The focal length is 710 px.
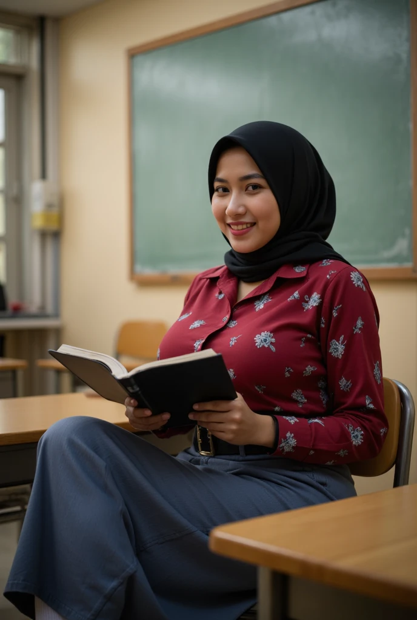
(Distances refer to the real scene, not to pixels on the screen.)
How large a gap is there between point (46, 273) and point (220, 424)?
13.6ft

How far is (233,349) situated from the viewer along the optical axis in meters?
1.50

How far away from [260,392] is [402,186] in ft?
5.82

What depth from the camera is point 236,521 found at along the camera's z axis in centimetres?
132

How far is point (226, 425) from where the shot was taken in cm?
128

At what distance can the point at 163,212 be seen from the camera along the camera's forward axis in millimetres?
4254

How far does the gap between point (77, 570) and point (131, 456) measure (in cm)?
21

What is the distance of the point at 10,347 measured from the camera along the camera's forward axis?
5.11 m

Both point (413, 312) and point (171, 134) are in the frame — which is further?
point (171, 134)

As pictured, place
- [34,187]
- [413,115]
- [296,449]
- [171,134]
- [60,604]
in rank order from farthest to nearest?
[34,187] → [171,134] → [413,115] → [296,449] → [60,604]

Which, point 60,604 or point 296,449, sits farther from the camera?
point 296,449

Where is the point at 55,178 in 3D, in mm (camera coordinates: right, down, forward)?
(-1103, -946, 5125)

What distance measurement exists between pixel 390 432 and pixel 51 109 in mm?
4283

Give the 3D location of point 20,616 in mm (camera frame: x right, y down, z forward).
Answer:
(-590, 962, 2229)

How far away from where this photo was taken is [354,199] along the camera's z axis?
124 inches

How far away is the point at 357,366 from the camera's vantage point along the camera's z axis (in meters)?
1.39

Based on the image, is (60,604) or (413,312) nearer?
(60,604)

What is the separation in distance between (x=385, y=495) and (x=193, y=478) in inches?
14.9

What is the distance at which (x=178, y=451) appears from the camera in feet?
6.24

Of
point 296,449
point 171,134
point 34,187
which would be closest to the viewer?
point 296,449

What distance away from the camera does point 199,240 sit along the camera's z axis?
4012 mm

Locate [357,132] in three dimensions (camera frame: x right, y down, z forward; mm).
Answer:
(656, -781, 3123)

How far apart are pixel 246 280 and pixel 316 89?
193cm
